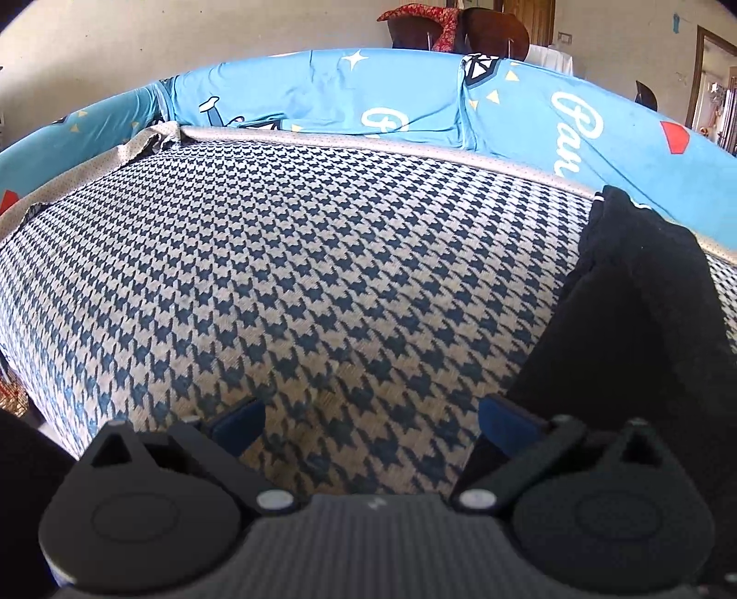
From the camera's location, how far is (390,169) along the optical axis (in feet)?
1.331

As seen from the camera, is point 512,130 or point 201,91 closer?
point 512,130

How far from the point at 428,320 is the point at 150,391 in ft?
0.593

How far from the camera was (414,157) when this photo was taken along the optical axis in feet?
1.453

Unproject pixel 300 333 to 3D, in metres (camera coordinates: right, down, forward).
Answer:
(-0.047, 0.010, 0.209)

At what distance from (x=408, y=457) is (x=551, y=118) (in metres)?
0.478

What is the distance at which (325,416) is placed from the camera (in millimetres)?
165

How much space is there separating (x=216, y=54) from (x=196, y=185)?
3.511ft

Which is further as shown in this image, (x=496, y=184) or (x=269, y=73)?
(x=269, y=73)

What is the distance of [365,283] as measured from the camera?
25.1cm

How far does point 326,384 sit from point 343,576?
0.465 ft

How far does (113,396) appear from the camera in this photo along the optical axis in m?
0.164

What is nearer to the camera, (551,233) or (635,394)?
(635,394)

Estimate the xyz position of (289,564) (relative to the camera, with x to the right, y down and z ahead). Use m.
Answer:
(-0.013, 0.038, 0.042)

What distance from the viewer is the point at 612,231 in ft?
0.813

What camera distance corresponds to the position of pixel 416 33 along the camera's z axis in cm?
123.8

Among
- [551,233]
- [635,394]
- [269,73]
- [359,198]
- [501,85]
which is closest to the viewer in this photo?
[635,394]

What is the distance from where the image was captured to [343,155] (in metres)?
0.446

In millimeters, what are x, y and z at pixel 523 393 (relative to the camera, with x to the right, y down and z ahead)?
(79, 41, 171)

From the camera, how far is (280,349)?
0.198 m

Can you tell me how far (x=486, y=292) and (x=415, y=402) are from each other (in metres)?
0.111

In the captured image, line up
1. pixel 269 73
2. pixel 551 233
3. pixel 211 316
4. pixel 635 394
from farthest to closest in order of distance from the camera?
pixel 269 73 → pixel 551 233 → pixel 211 316 → pixel 635 394

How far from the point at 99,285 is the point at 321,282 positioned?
0.217 m
